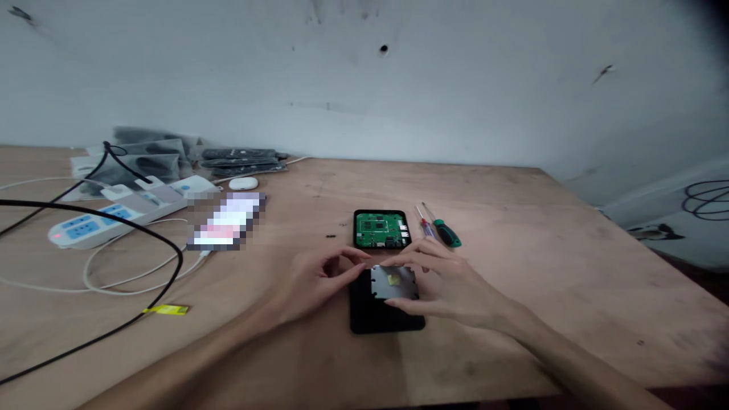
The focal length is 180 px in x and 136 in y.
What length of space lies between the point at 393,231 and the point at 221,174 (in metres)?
0.449

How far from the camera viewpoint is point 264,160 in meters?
0.461

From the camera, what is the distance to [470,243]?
368 mm

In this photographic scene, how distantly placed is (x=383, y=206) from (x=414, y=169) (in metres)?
0.216

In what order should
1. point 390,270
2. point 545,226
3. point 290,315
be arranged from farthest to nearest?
point 545,226
point 390,270
point 290,315

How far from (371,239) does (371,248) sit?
0.021 metres

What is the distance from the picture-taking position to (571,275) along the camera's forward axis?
32.9 cm

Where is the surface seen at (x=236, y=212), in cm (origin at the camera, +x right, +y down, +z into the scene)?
(-26.1, 1.6, 36.8)

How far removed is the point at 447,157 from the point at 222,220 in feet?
2.051

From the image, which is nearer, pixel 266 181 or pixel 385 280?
pixel 385 280

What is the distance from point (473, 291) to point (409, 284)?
0.077m

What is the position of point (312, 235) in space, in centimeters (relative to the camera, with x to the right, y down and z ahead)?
(-10.1, 7.6, 35.3)

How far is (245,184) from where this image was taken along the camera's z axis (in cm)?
41.2

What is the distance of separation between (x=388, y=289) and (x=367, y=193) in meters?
0.280

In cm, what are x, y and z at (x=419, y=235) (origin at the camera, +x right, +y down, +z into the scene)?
(11.5, 7.9, 36.9)

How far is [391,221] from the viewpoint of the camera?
14.96 inches

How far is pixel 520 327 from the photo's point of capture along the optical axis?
18.6 cm

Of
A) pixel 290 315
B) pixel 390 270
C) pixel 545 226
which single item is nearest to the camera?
pixel 290 315

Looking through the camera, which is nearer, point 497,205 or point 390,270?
point 390,270

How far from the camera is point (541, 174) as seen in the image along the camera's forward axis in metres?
0.611

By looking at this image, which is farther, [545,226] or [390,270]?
[545,226]

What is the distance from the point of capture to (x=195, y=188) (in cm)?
39.2

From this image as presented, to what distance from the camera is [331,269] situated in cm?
28.2
